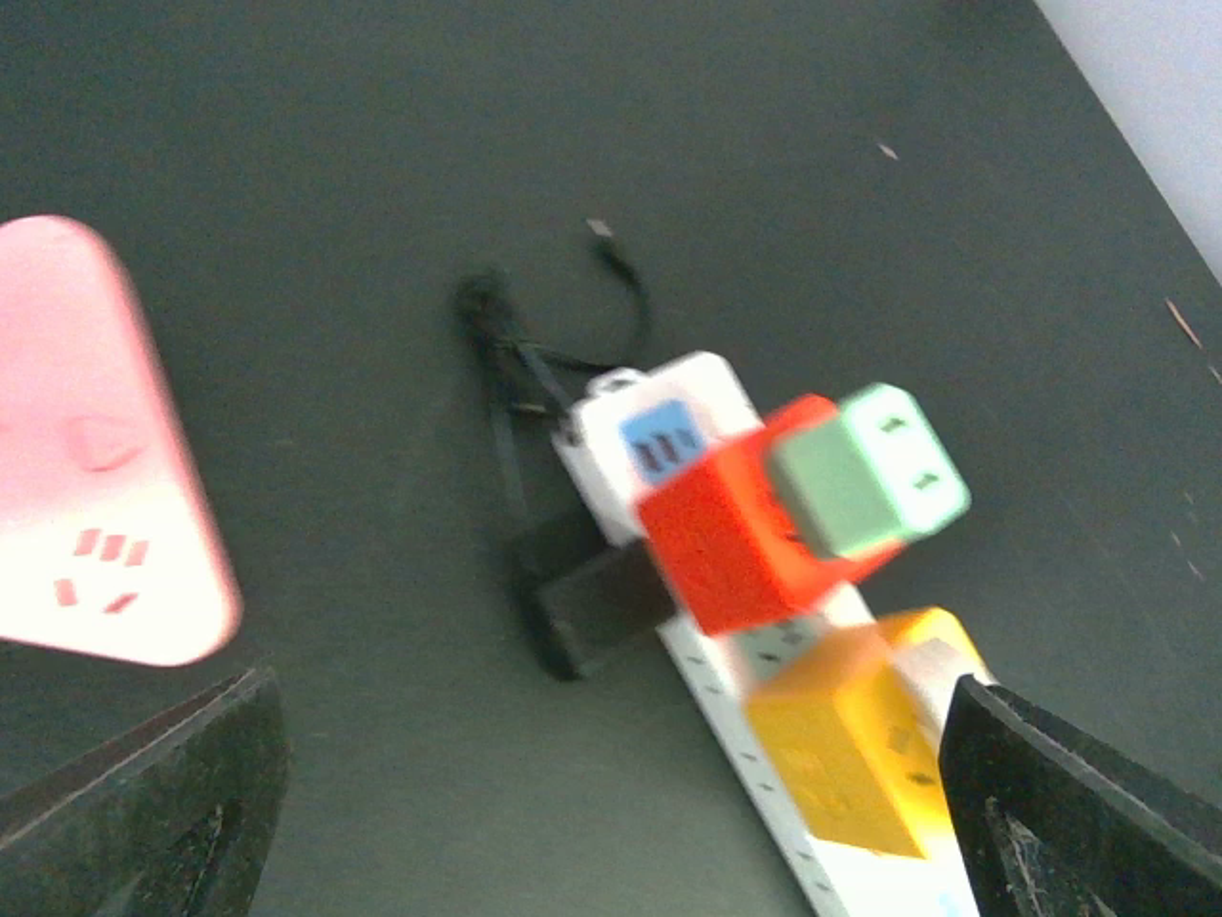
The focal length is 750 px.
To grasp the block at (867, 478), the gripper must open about 4.8 cm.
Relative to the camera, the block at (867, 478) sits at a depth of 20.7 cm.
